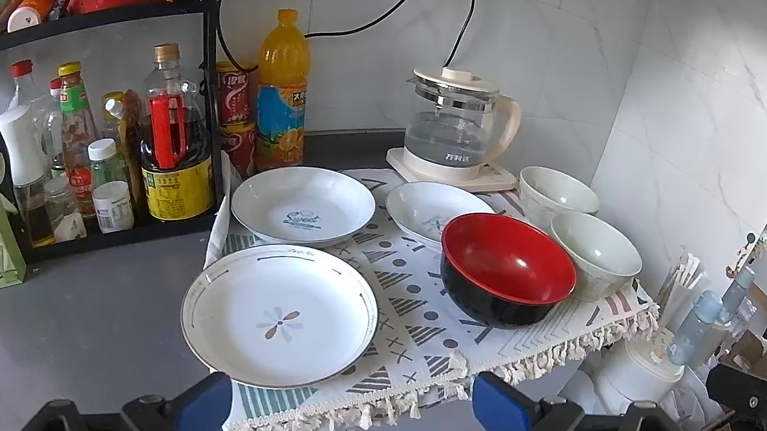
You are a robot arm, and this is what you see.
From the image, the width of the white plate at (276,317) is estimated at 20.1 centimetres.
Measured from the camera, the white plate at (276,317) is 44.4 centimetres away.
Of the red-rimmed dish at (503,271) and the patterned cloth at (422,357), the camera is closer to the patterned cloth.
